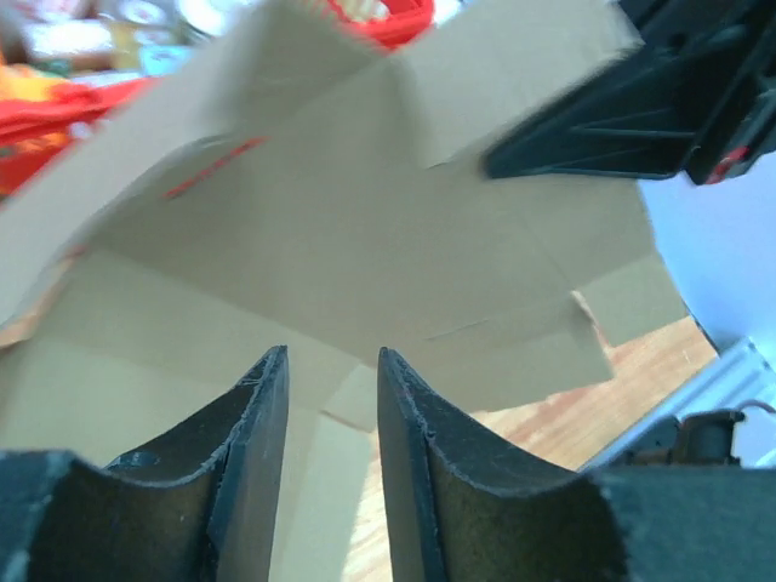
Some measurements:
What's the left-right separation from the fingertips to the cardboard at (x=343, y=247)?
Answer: 0.5 centimeters to the right
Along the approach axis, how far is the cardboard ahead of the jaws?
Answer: 12.4 centimeters
